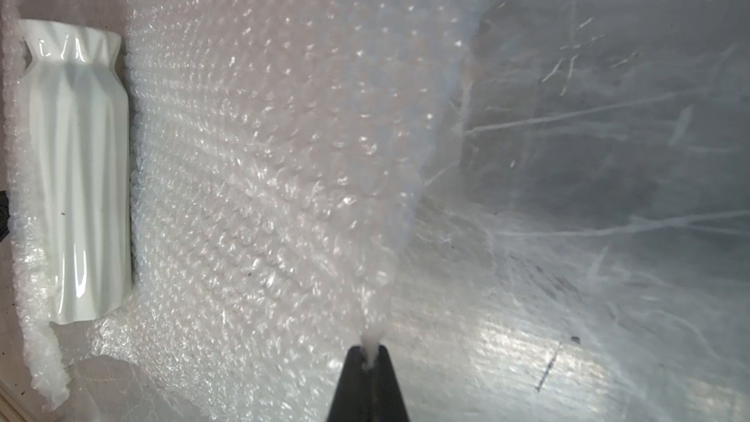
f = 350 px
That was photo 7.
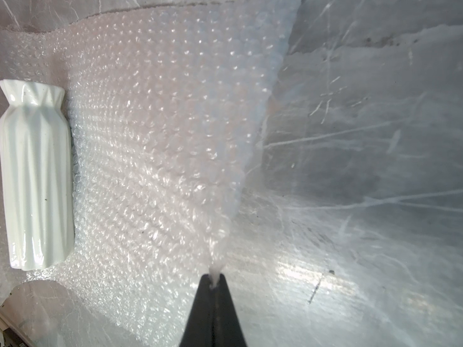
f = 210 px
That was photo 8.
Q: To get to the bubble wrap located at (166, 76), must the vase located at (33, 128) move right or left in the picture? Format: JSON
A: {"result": "right"}
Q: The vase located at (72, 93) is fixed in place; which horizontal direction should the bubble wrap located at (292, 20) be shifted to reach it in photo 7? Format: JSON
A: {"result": "left"}
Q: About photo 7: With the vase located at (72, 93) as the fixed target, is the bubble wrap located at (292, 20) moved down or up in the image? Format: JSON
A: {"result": "down"}
